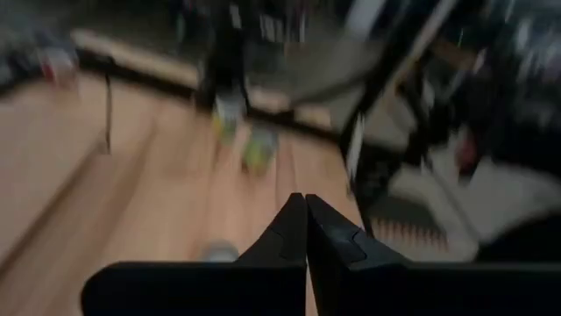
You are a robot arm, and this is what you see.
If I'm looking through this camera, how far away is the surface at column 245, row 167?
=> I'd say 611mm.
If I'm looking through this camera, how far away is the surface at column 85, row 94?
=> I'd say 598mm.
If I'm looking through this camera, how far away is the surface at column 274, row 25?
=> I'd say 495mm.
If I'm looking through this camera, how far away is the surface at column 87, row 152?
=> I'd say 435mm.
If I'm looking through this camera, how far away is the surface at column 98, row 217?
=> I'd say 411mm.
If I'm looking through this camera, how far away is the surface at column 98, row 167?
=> I'd say 475mm.
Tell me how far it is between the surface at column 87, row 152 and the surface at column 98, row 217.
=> My estimate is 104mm.
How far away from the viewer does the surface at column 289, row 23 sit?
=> It's about 501mm away.
